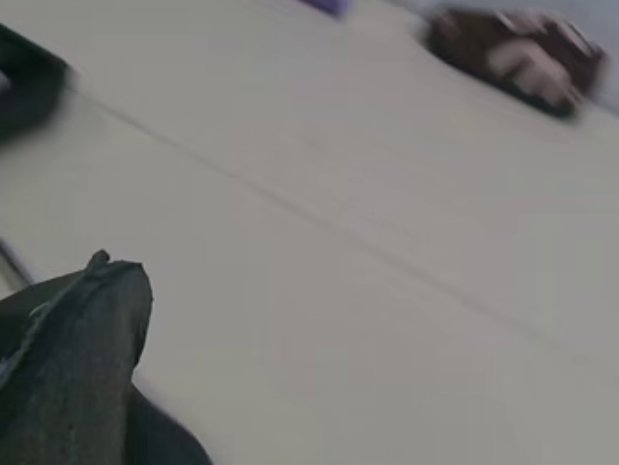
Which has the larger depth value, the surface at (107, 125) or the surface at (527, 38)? The surface at (527, 38) is the more distant one.
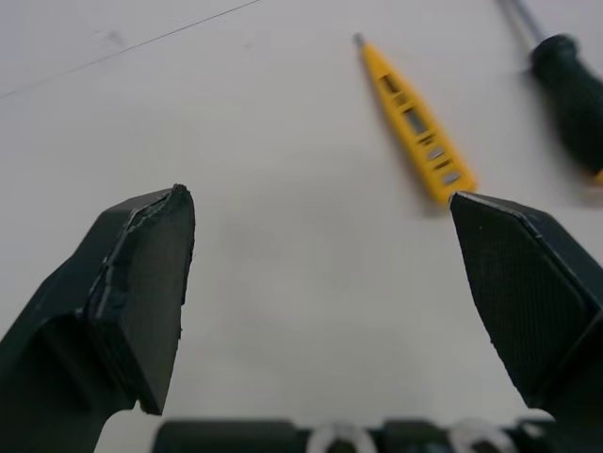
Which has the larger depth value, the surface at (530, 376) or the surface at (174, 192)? The surface at (174, 192) is the more distant one.
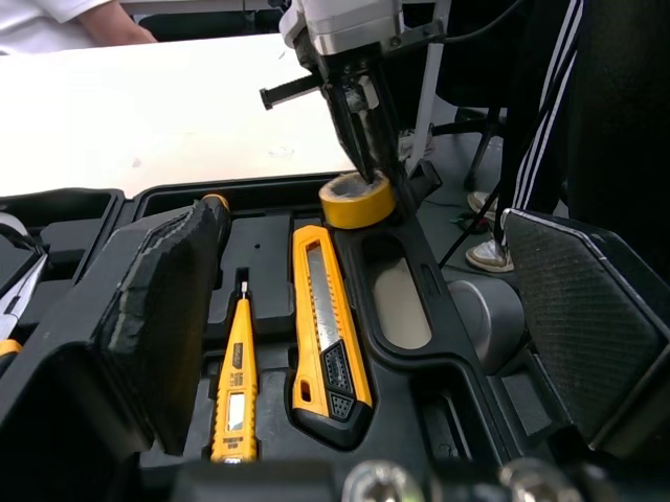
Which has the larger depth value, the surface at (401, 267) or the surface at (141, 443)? The surface at (401, 267) is the more distant one.
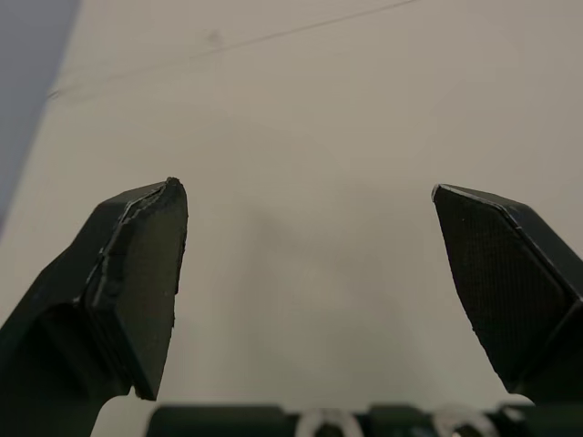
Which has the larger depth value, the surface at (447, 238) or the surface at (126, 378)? The surface at (447, 238) is the more distant one.
